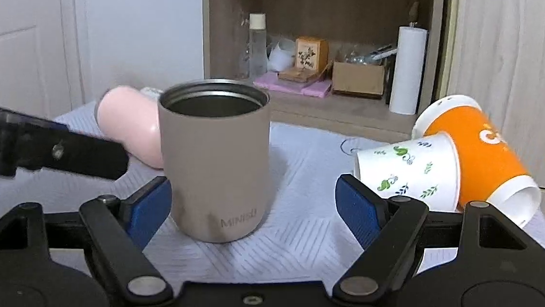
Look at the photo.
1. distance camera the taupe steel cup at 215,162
Roughly 22.1 centimetres.
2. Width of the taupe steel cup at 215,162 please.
Roughly 7.2 centimetres.
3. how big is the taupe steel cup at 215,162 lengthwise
Roughly 12.0 centimetres.
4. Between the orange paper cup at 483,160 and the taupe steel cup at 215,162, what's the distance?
Roughly 21.8 centimetres.
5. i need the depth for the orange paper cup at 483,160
Roughly 25.4 centimetres.
